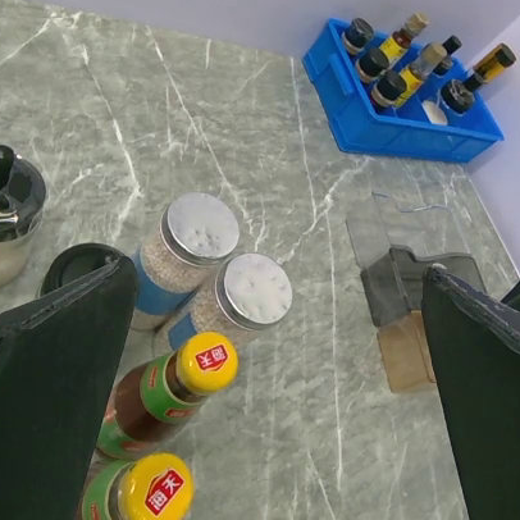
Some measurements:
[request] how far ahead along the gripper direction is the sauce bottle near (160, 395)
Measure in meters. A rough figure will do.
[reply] 0.02 m
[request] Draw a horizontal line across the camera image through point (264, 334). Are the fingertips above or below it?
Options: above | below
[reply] above
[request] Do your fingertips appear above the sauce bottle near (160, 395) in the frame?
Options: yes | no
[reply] yes
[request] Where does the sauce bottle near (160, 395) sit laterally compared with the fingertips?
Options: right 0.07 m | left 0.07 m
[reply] left 0.07 m
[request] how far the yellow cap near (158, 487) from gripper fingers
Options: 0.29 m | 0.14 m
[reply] 0.14 m
